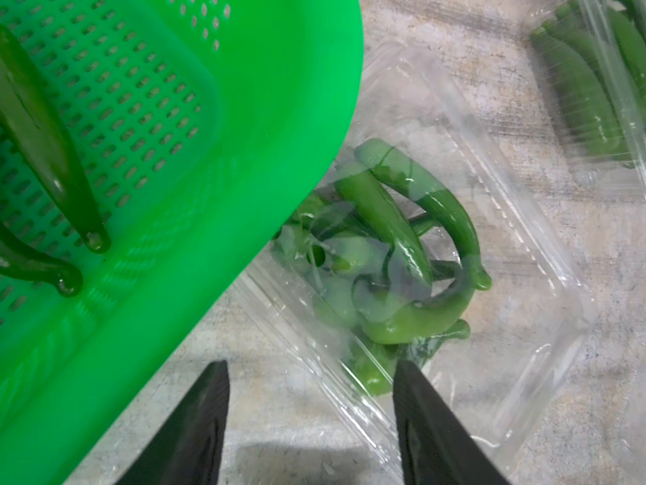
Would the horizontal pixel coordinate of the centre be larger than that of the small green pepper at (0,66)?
yes
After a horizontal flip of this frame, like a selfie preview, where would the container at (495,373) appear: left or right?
left
